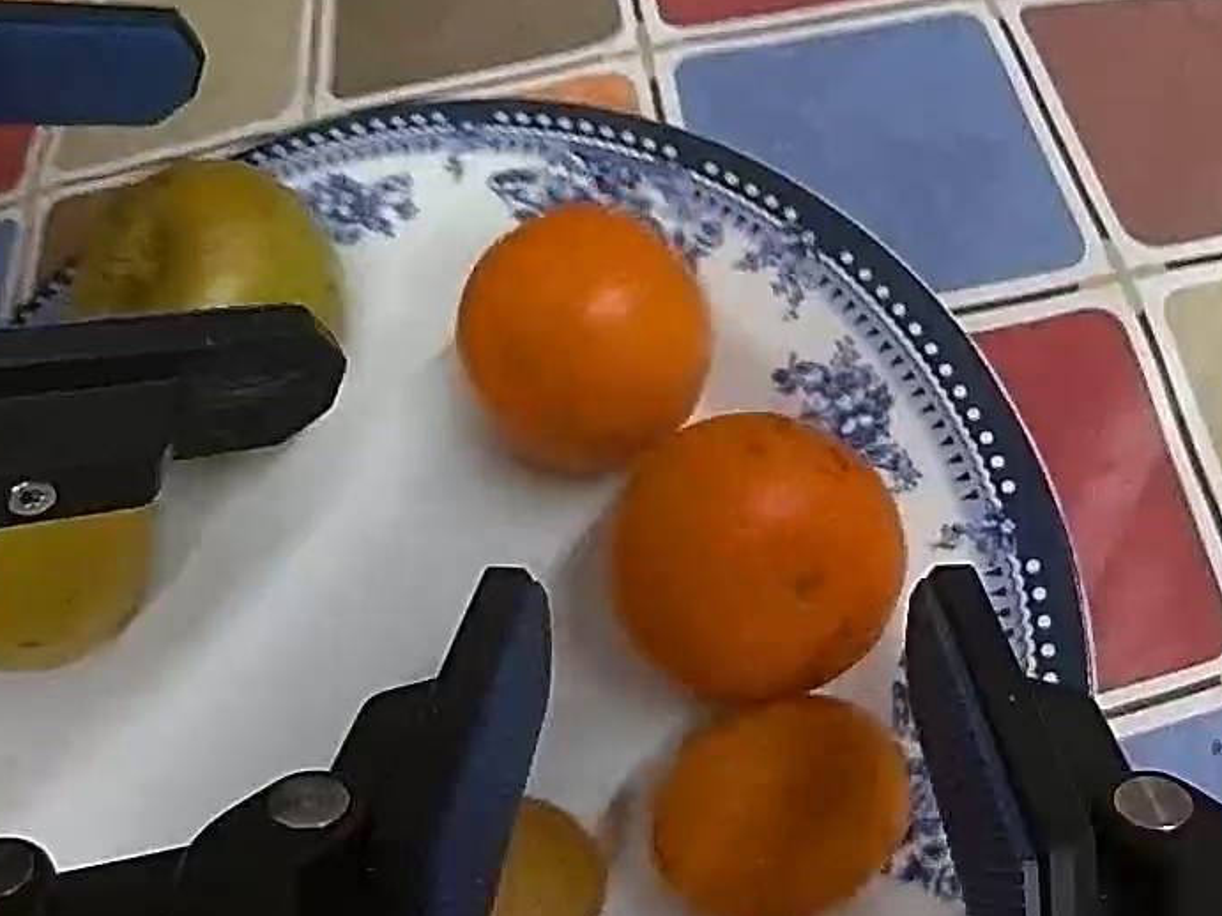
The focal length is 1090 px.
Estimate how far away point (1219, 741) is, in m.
0.15
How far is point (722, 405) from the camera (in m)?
0.18
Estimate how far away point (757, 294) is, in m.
0.18
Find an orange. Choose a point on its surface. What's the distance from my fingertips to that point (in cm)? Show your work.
Where the fingertips would meet: pixel (736, 603), depth ≈ 12.9 cm
Orange: pixel (756, 534), depth ≈ 13.7 cm
Forward = object depth - fingertip depth = 13.7 - 12.9 = 0.8 cm
Right of the fingertips ≈ 0.3 cm
Down from the fingertips ≈ -0.7 cm
Distance = sqrt(forward^2 + right^2 + down^2) = sqrt(0.8^2 + 0.3^2 + (-0.7)^2) = 1.1 cm
